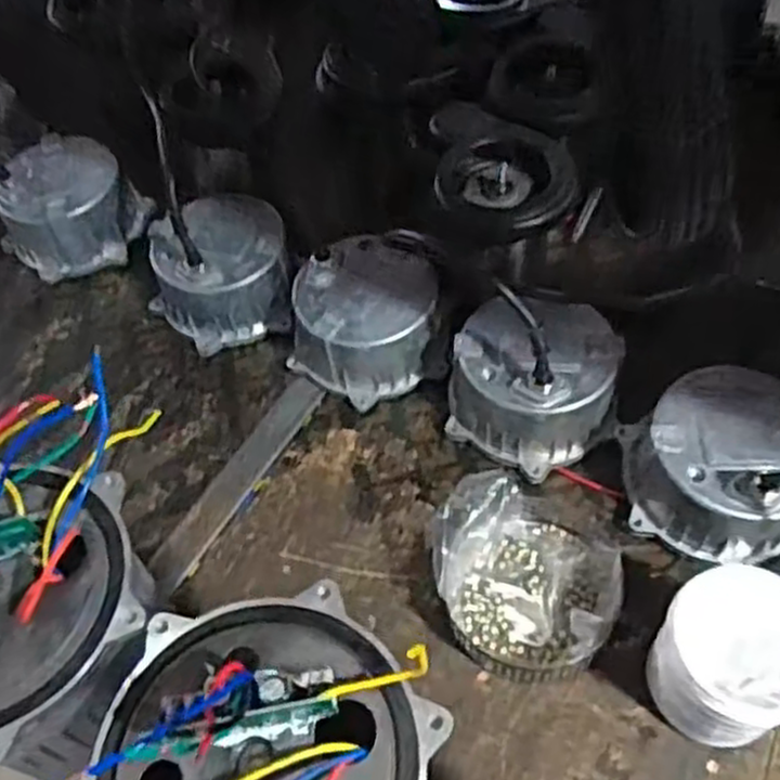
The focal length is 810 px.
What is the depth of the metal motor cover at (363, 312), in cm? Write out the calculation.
Opposite edges: (362, 235), (362, 412)
Real span ≈ 16.7 cm
Apparent span = 412 - 235 = 177 px
Distance = focal length × real span / apparent span = 810 × 16.7 / 177 = 76.4 cm
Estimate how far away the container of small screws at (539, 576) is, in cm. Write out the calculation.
Opposite edges: (513, 472), (513, 680)
Real span ≈ 16.0 cm
Apparent span = 680 - 472 = 208 px
Distance = focal length × real span / apparent span = 810 × 16.0 / 208 = 62.3 cm
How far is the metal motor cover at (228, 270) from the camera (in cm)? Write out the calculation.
Opposite edges: (215, 194), (215, 354)
Real span ≈ 16.0 cm
Apparent span = 354 - 194 = 160 px
Distance = focal length × real span / apparent span = 810 × 16.0 / 160 = 81.0 cm
